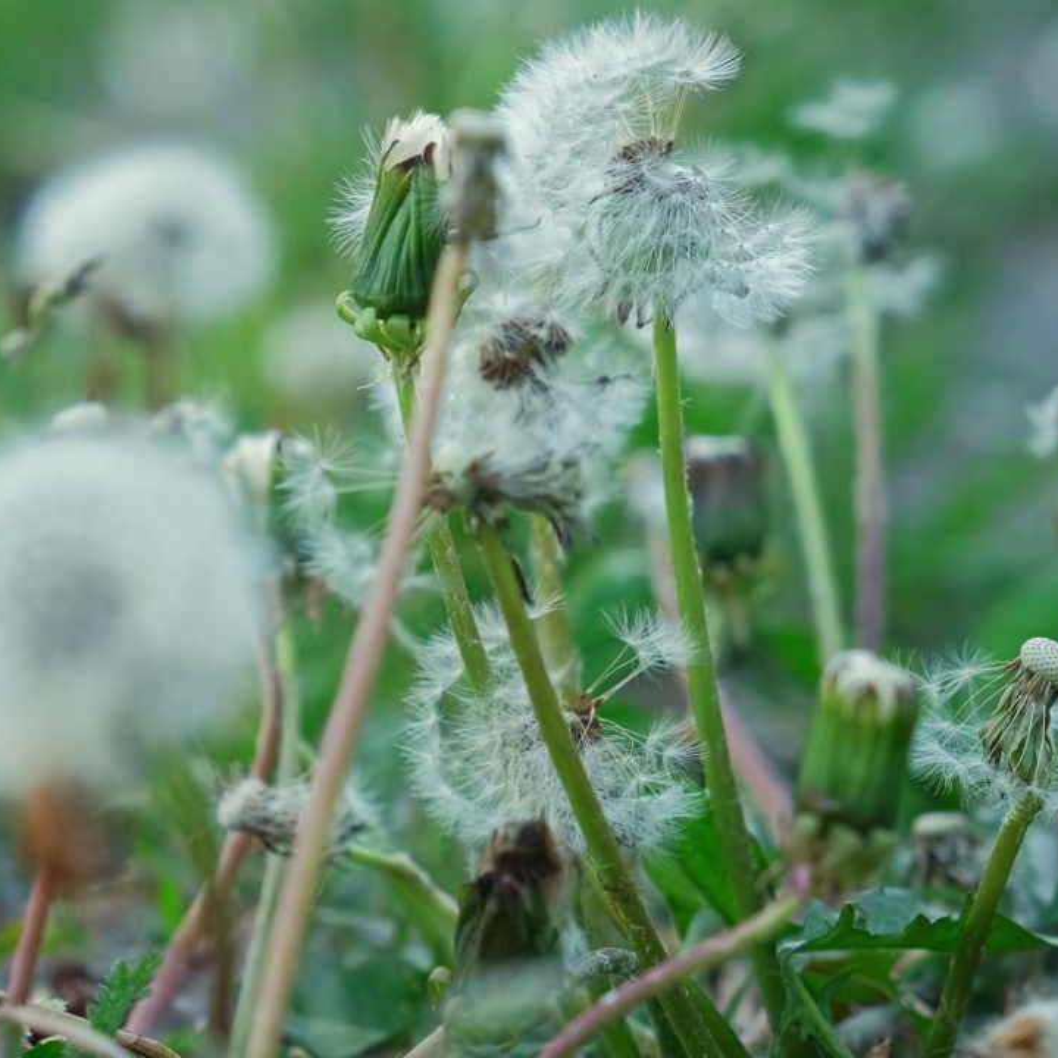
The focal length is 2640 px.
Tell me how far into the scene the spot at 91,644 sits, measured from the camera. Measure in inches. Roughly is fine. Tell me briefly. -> 12 in, roughly.
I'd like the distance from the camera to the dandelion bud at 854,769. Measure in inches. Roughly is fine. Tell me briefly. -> Somewhere near 15 in.
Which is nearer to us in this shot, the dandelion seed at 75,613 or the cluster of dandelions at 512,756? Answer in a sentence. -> It looks like the dandelion seed is nearer.
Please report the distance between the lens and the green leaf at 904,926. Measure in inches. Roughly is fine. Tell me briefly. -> About 15 in from the camera.
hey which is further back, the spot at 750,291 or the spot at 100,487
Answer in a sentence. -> The spot at 750,291, it's more distant.
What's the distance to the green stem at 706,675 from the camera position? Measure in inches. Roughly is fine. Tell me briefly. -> 15 in or so.
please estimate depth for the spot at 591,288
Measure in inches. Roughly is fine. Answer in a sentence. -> Its depth is about 15 in.
